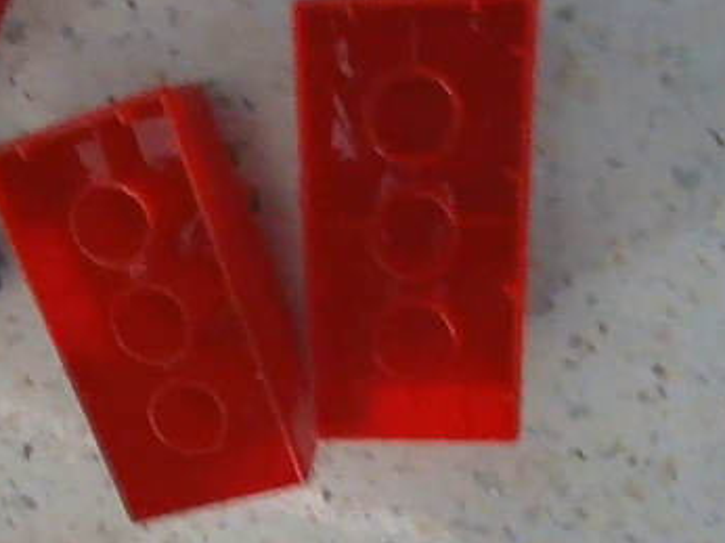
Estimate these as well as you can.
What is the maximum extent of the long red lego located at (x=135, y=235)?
I'd say 2.5 inches.
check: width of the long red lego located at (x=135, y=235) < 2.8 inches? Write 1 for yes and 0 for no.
1
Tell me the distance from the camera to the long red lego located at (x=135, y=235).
5.0 inches or so.
